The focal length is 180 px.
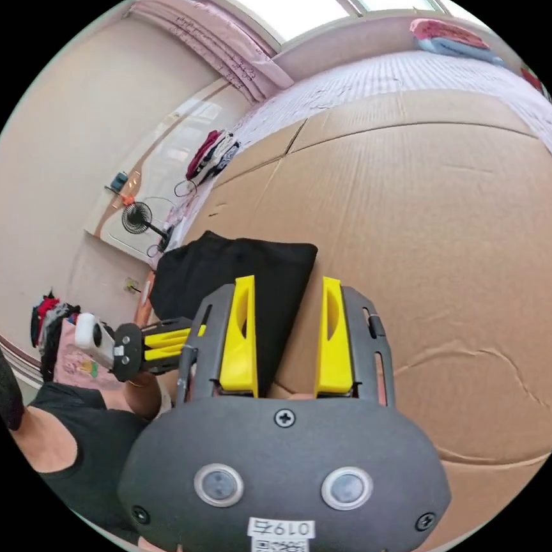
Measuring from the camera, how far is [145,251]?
2.561 meters

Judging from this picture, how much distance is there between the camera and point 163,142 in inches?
98.53

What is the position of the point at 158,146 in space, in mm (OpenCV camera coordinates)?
(-2239, -2459, 2455)

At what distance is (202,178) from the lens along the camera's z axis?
2.177 metres

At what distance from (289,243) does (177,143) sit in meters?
3.870

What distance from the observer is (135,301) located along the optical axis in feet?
9.237

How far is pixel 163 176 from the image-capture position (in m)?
2.605

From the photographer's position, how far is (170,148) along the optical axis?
261.8 centimetres

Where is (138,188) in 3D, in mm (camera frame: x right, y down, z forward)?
(-2360, -1507, 2342)

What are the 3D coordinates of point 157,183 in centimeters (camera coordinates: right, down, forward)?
(-210.7, -165.0, 255.7)

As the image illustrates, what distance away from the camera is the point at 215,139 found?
6.090ft

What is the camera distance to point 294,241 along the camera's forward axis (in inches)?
21.87

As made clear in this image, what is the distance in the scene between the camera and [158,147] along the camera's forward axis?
96.80 inches
